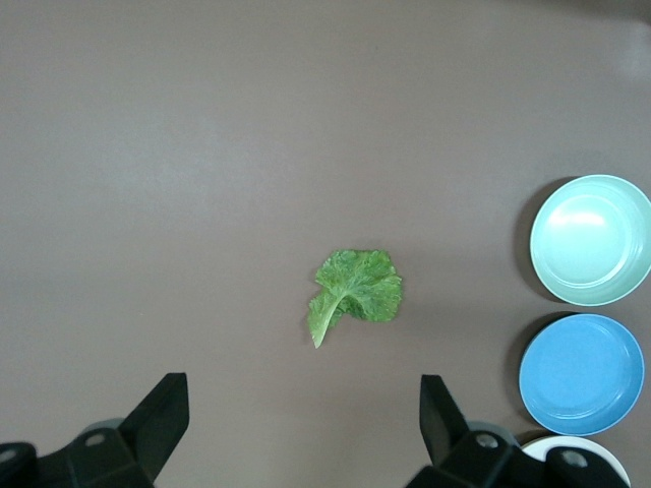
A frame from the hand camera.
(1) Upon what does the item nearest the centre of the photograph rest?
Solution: A plain greyish-beige surface
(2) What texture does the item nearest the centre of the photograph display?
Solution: Ruffled edges and pale veins
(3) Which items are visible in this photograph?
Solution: Lettuce leaf, three round dishes, black gripper fingers
(4) How far from the camera would you say the spot at (393, 149) is? Use inches. Tell me briefly.
Solution: Looks like 23.2 inches.
(5) The blue plate near (581, 374) is how far from the camera? Use inches. Tell me briefly.
Solution: I'd say 24.7 inches.
(6) What's the range from the camera to the spot at (241, 403)? Use inches. Tell me briefly.
Solution: That's 24.4 inches.
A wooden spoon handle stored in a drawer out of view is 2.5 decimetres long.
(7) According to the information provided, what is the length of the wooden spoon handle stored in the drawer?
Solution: The wooden spoon handle is 2.5 decimetres long.
(8) Distance from the mint plate near (541, 244) to the spot at (582, 238)? Use inches. Tell me briefly.
Solution: Around 2.6 inches.
